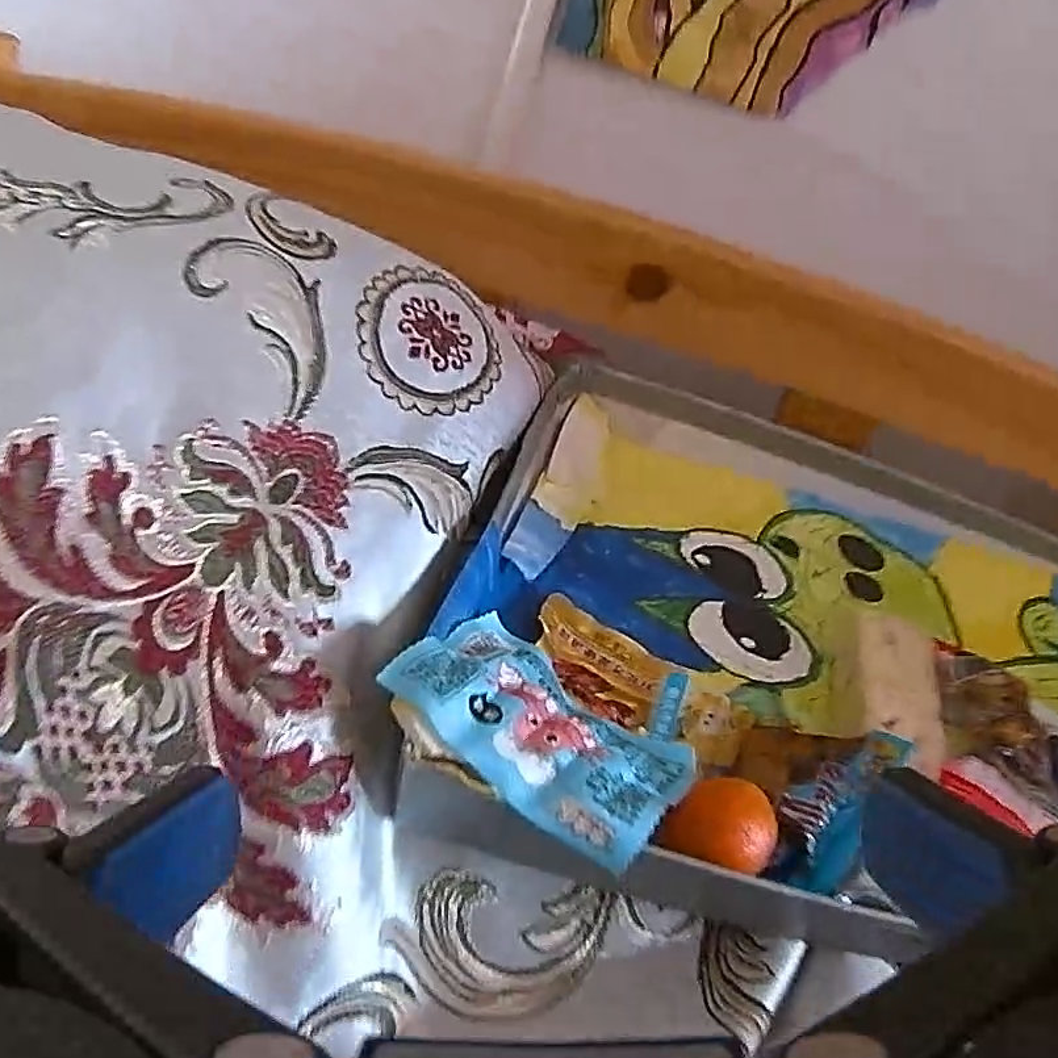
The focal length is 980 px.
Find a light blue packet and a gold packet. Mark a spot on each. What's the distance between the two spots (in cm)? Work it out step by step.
Light blue packet: at (546, 745), depth ≈ 28.4 cm
Gold packet: at (598, 667), depth ≈ 36.4 cm
Gap across the image ≈ 2.3 cm
Depth gap = 36.4 − 28.4 = 8.0 cm
Total distance = √(gap across the image² + depth gap²) = √(2.3² + 8.0²) = 8.3 cm
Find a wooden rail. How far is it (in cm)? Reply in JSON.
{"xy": [808, 312], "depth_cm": 45.0}
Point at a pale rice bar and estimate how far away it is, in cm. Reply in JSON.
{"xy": [894, 680], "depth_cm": 35.7}
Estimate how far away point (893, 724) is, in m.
0.339
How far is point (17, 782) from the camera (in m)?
0.239
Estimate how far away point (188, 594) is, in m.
0.289
